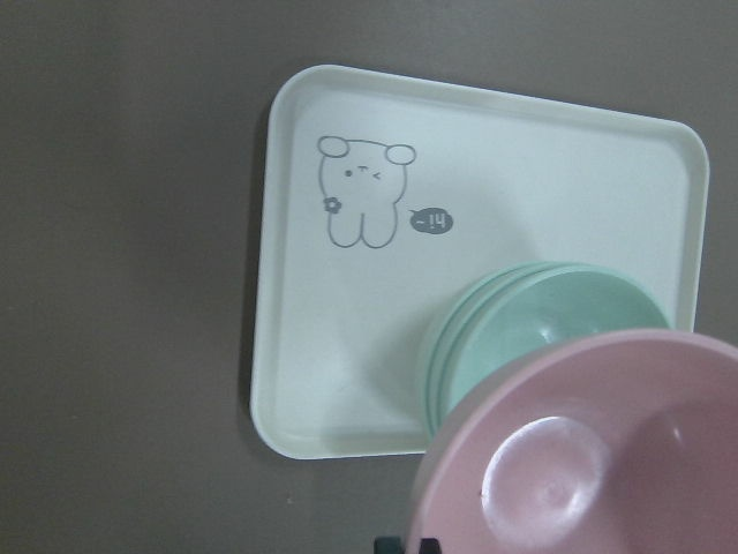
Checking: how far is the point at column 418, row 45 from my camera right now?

32.0 cm

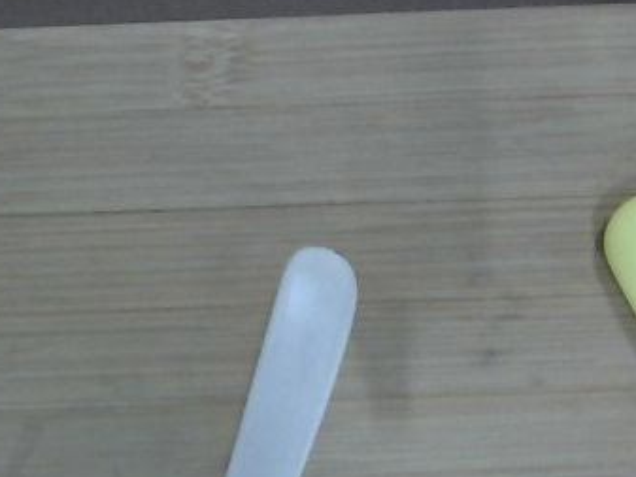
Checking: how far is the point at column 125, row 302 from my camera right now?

19.2 cm

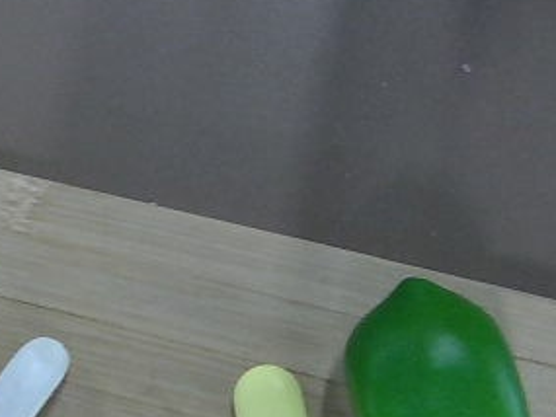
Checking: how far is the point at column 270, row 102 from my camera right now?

31.1 cm

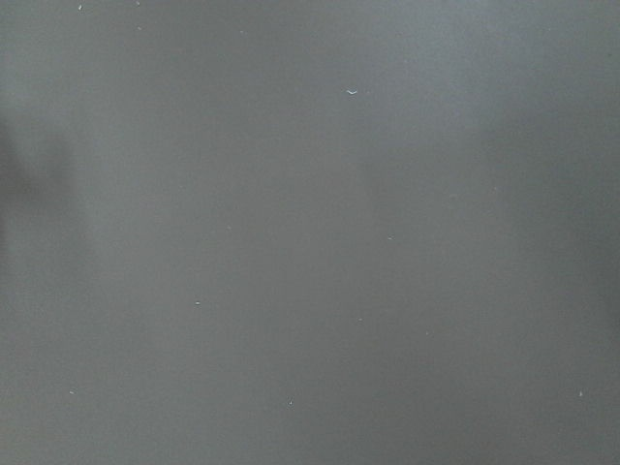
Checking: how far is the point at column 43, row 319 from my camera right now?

31.2 cm

